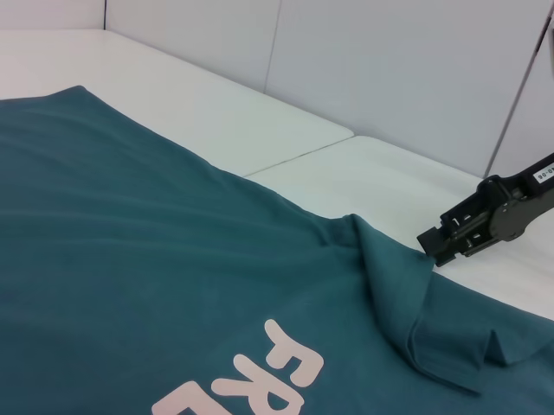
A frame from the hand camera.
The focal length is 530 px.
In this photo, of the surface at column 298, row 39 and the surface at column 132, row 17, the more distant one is the surface at column 132, row 17.
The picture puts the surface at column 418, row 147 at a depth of 0.786 m.
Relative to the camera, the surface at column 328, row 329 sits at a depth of 0.368 m.
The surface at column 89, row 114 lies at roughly 0.625 m from the camera.
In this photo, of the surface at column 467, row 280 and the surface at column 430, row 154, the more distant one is the surface at column 430, row 154.
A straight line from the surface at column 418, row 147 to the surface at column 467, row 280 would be 0.348 m long.
